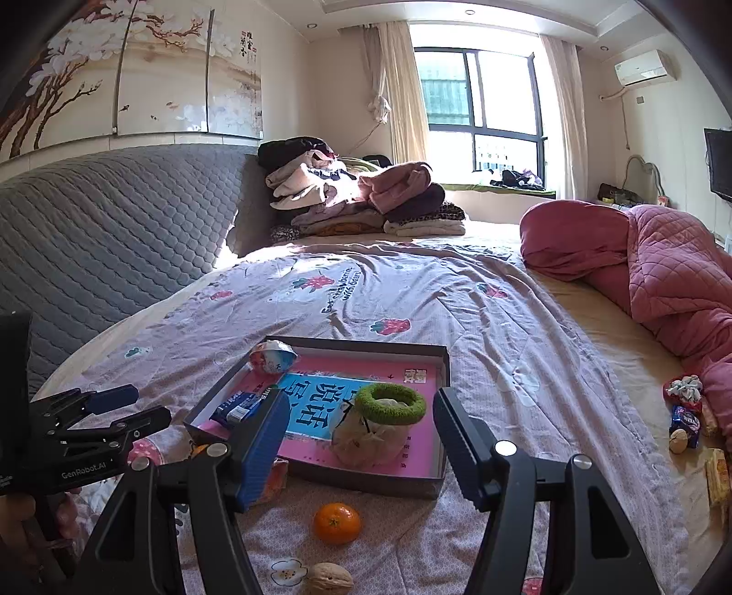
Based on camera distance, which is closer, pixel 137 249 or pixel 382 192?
pixel 137 249

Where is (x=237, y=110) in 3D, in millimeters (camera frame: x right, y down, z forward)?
(-799, -1332, 1286)

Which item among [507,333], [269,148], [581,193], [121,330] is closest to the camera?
[507,333]

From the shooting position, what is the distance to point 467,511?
196 mm

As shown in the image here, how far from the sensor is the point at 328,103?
227.0 centimetres

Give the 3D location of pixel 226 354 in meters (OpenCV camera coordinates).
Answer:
(-0.243, 0.062, 0.457)

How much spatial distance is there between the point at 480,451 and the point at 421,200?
50.10 inches

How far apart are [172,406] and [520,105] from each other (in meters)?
4.079

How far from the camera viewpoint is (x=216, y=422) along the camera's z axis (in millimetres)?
315

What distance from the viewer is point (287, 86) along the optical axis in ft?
5.771

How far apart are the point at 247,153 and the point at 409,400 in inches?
62.33

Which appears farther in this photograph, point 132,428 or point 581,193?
point 581,193

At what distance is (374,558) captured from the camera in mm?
168

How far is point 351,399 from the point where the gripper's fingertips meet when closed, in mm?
236

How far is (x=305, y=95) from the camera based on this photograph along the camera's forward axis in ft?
6.799

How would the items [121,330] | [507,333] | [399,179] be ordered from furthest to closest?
[399,179] → [121,330] → [507,333]

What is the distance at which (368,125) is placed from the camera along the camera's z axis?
7.556 feet

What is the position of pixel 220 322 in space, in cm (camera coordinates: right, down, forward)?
(-32.5, 0.5, 58.4)

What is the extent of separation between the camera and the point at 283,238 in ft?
4.463

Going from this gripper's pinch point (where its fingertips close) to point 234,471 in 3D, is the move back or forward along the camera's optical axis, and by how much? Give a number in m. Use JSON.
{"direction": "back", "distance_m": 0.061}

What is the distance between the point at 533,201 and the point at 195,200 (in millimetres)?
2908

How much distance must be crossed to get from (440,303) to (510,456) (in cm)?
53.3

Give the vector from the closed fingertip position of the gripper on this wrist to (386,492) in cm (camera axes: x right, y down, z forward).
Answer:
(2.0, 12.2, 9.6)

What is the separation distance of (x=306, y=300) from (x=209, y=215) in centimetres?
74.6

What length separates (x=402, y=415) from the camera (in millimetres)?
250

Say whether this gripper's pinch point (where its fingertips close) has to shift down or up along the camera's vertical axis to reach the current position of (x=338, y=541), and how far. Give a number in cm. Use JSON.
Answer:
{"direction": "down", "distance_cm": 14.2}

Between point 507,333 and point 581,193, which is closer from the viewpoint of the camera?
point 507,333
